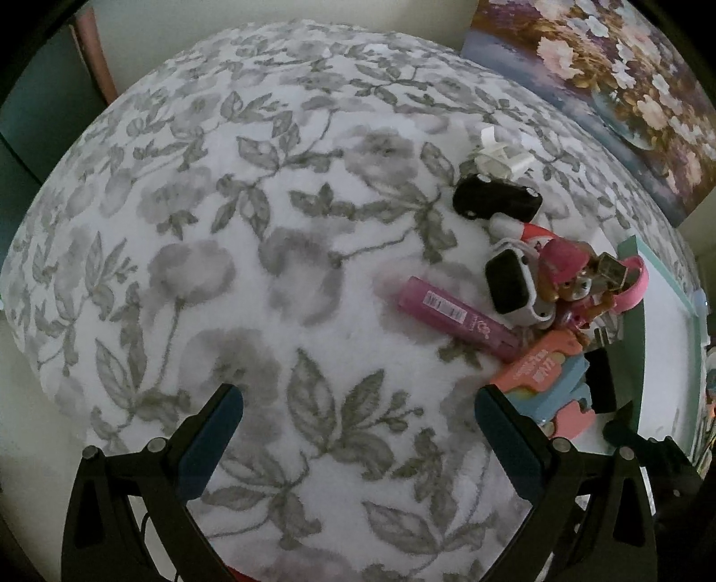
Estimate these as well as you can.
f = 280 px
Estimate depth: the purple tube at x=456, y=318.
It's 147 millimetres away.
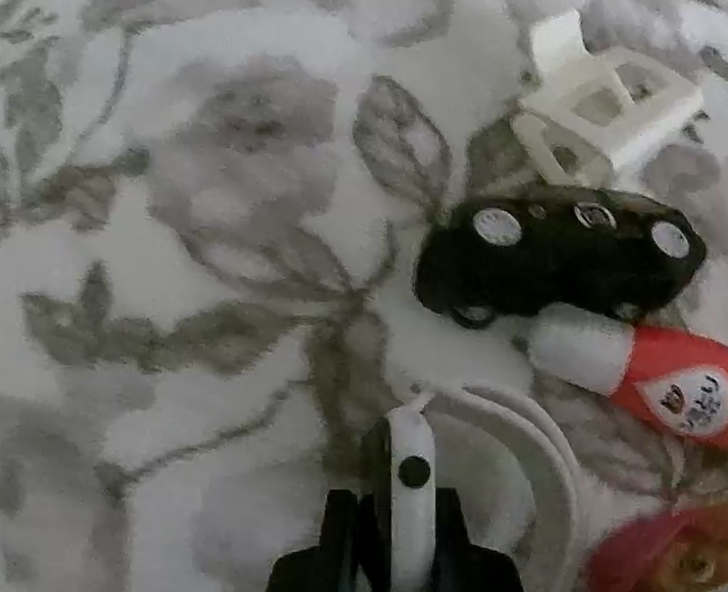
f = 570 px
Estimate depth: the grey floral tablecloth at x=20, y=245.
It's 149 millimetres away.
